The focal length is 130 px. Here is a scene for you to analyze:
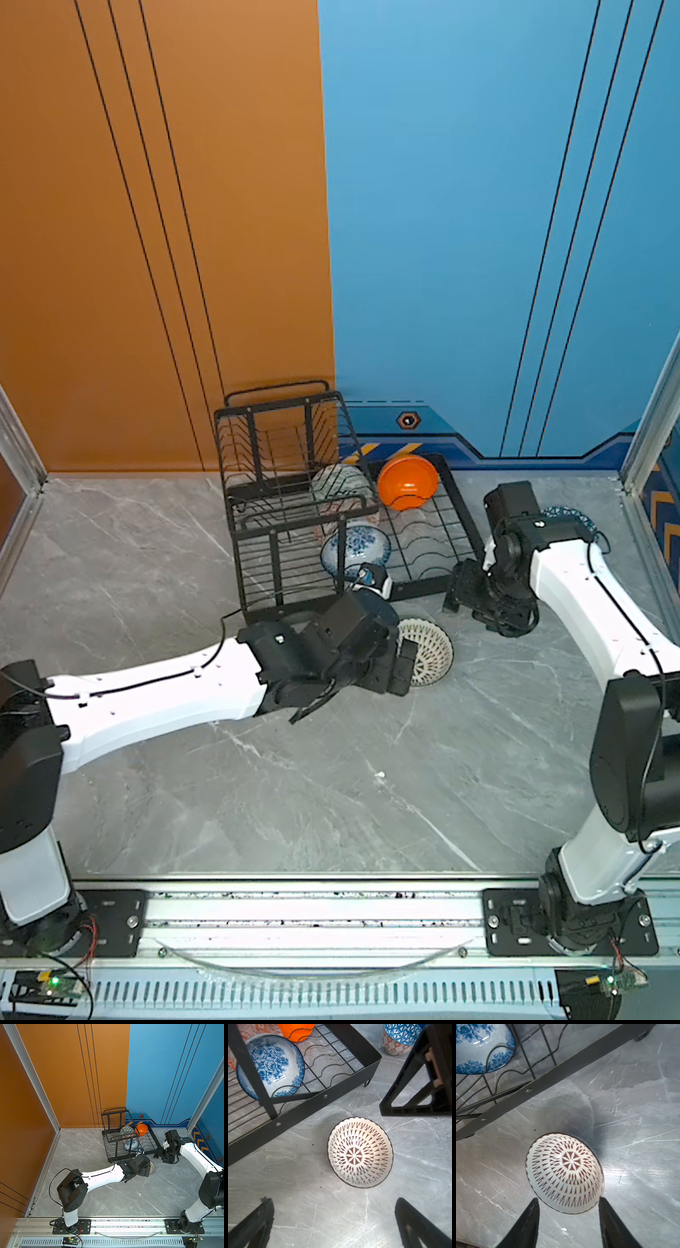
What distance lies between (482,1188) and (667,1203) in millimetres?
410

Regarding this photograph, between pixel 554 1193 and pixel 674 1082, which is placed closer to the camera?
pixel 674 1082

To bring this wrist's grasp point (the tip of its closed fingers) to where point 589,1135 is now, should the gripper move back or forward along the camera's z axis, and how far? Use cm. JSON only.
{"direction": "forward", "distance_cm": 11.1}

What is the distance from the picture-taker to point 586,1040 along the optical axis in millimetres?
170

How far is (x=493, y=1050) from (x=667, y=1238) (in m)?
0.396

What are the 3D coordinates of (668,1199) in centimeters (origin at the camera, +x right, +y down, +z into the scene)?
(15.3, 9.0, 19.1)

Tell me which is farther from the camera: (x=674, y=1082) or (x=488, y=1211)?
(x=488, y=1211)

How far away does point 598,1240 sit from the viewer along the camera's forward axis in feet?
0.845

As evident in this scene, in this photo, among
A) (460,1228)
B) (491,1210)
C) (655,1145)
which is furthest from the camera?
(460,1228)

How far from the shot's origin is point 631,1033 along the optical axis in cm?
12.0

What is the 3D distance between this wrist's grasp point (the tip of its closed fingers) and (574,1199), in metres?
0.114

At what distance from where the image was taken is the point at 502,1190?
0.317 metres

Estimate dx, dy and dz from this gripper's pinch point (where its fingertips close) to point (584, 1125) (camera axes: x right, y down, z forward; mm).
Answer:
(28, -65, 108)

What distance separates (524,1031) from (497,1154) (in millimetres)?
234

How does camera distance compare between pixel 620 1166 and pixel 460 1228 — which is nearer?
pixel 620 1166

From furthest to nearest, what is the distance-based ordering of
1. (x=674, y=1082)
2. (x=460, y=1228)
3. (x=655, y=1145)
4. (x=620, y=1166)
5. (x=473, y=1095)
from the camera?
1. (x=460, y=1228)
2. (x=473, y=1095)
3. (x=620, y=1166)
4. (x=655, y=1145)
5. (x=674, y=1082)

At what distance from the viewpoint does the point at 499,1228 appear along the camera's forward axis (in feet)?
1.204

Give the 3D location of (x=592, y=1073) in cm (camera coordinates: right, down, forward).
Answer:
(3.6, -8.5, 17.9)

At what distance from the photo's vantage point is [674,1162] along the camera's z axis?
175 millimetres

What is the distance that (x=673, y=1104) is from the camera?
0.158 metres

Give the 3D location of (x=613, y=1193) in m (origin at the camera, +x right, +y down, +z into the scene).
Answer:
(0.078, 0.093, 0.220)

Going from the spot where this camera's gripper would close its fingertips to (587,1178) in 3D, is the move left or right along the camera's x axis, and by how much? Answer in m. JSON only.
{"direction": "right", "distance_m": 0.031}

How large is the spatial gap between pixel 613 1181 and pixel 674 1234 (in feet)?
0.393

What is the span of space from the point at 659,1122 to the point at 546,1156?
173 mm

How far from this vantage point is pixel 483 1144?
297 mm

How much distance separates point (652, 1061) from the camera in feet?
0.503

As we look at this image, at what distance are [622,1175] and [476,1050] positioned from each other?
30.2cm
